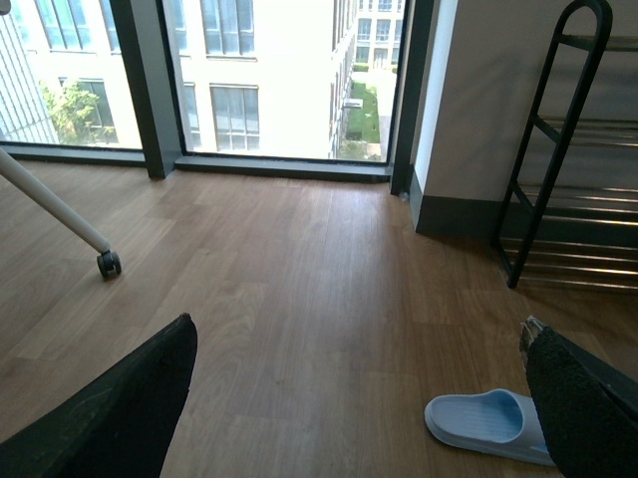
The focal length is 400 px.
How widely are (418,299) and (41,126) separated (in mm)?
1740

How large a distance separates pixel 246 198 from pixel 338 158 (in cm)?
48.4

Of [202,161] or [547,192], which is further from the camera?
[202,161]

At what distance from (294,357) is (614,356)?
0.589 meters

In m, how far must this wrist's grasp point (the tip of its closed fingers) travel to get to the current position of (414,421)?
0.583

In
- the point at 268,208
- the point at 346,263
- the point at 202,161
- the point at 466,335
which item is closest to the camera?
the point at 466,335

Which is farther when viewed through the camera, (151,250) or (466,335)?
(151,250)

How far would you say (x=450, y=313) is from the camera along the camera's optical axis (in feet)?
2.670

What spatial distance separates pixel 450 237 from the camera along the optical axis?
1079 millimetres

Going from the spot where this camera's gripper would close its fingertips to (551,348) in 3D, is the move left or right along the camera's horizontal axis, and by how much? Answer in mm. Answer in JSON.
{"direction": "right", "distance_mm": 42}

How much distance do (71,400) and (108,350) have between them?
757 mm

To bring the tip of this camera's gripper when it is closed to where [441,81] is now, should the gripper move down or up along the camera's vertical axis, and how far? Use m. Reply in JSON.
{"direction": "up", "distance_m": 0.405}

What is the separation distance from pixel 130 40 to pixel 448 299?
4.031 ft

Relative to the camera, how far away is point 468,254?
100.5 cm

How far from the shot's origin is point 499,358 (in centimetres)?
71.2

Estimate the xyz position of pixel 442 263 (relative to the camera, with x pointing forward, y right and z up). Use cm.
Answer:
(96.8, 30.0, -4.6)

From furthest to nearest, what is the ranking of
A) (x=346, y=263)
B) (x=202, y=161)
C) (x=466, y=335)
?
(x=202, y=161), (x=346, y=263), (x=466, y=335)

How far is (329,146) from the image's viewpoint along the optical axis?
1580mm

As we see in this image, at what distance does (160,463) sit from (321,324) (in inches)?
27.82

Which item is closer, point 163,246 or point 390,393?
point 390,393

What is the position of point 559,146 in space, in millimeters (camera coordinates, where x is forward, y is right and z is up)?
(695, 425, 172)

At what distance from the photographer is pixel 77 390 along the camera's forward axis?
649 mm

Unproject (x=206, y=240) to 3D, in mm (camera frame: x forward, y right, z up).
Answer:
(1054, -297, 11)

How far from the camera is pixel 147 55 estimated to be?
1294 millimetres

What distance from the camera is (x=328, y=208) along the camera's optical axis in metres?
1.229

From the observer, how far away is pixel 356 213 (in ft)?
3.926

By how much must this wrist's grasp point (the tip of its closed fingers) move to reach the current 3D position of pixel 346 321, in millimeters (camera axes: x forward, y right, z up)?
(690, 46, -131)
